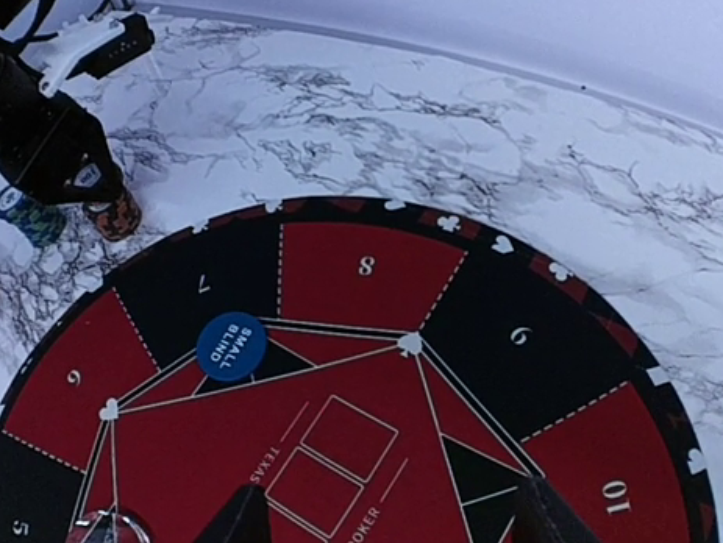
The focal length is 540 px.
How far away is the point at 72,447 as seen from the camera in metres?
0.316

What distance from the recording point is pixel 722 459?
0.255m

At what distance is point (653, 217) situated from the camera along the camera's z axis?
35.1 cm

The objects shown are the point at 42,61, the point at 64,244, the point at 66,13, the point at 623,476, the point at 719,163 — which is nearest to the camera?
the point at 623,476

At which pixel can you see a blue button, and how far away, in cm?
(231, 345), 34.0 cm

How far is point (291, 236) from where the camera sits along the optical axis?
0.384 metres

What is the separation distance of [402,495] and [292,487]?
0.202 ft

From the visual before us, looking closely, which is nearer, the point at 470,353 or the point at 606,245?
the point at 470,353

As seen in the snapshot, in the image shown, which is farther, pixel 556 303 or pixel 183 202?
pixel 183 202

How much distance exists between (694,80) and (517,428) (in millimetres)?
332

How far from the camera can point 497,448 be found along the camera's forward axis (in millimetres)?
284

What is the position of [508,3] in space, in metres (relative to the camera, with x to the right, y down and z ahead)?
(0.129, -0.236, 0.423)

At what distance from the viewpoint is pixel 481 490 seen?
0.895 feet

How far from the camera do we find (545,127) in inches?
16.16

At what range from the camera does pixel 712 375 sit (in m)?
0.283

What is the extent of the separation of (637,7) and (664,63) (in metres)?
0.058

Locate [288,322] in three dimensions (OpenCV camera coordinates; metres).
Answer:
(-0.048, 0.033, 0.347)

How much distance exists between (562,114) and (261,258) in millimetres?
271
